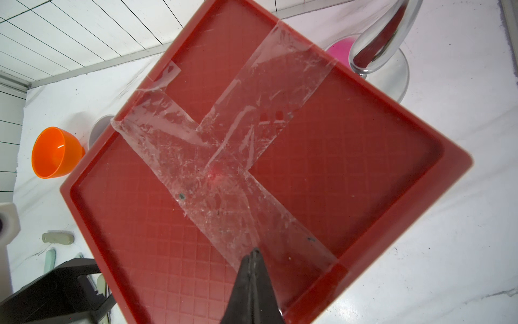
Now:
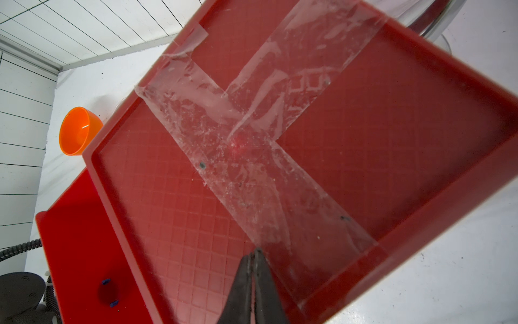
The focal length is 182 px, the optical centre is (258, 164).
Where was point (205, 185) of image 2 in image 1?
[185, 215]
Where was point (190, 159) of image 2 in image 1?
[170, 190]
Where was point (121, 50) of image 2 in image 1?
[96, 64]
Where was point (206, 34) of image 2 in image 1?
[179, 70]
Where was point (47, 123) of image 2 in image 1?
[17, 144]
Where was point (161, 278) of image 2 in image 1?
[148, 307]
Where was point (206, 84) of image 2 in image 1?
[182, 118]
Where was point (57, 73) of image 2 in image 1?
[25, 90]
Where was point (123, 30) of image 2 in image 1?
[96, 45]
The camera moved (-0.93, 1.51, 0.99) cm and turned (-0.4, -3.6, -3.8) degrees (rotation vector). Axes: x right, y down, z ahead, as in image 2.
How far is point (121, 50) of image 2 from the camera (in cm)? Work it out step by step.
In image 1: (96, 64)
Lens distortion: small, but non-square pixels can throw off triangulation
Depth ≈ 51.8 cm
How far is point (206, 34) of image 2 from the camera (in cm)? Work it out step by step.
In image 1: (179, 70)
Lens distortion: small, but non-square pixels can throw off triangulation
Depth ≈ 12.8 cm
